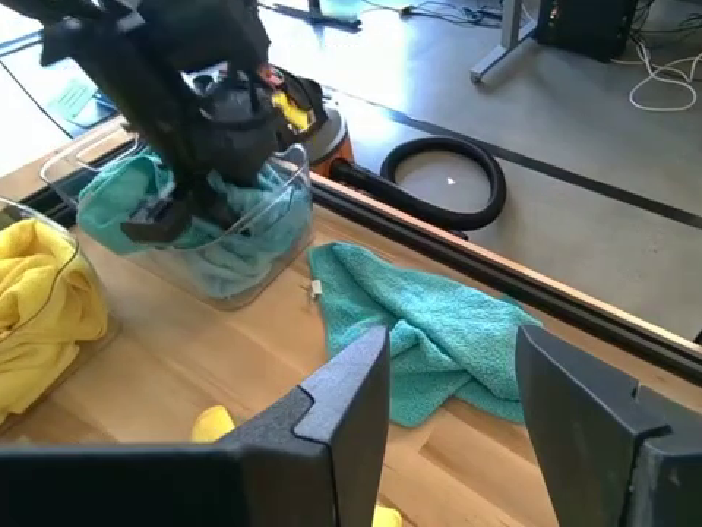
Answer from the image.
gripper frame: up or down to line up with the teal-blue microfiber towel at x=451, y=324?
down
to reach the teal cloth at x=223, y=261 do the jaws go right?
No
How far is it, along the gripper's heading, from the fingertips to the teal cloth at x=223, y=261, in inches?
12.8
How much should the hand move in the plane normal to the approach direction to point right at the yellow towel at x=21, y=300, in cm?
33.7 to the left, 10.9 down
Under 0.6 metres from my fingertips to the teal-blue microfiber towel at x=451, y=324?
Yes
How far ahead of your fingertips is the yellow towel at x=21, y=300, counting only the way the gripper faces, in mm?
256
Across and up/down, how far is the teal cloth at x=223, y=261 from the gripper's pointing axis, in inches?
7.6 to the left, 3.9 down
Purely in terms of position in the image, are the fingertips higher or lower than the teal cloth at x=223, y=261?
Lower
